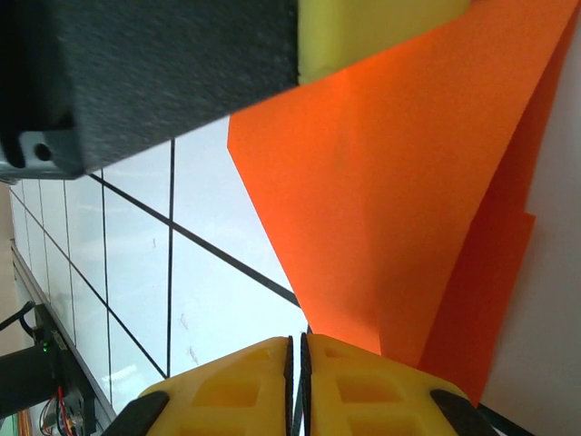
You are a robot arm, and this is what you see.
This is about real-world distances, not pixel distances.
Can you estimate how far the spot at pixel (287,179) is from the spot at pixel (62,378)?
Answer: 41.2 cm
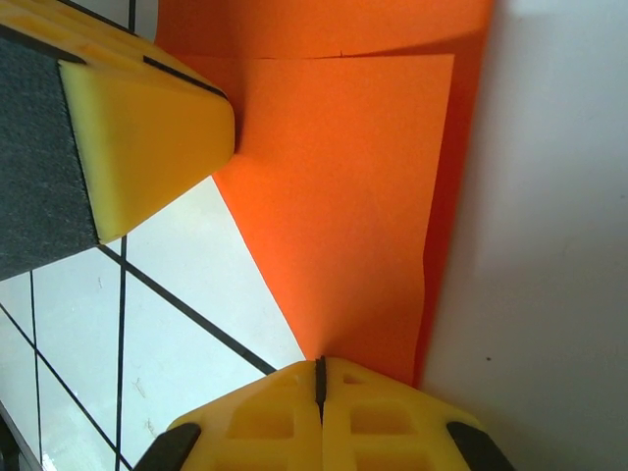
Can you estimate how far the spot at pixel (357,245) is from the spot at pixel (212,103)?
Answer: 4.6 cm
